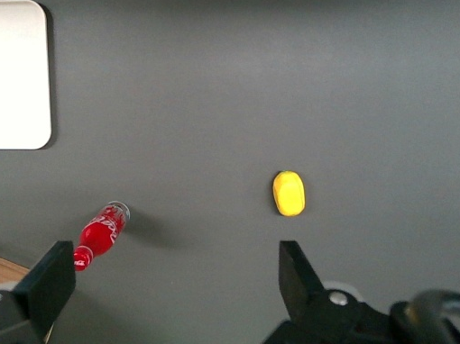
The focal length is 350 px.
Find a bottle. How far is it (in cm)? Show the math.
Position in the image: (98, 235)
Edge pixels: (87, 225), (110, 247)
Span in the image = √((110 - 87)² + (247 - 225)²) = 32 px
Physical span ≈ 4.9 cm
Distance = focal length · physical span / span in the image = 350 · 4.9 / 32 = 53.6 cm
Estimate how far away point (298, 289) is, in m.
0.111
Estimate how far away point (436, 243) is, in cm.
63.7
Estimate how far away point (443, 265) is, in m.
0.641
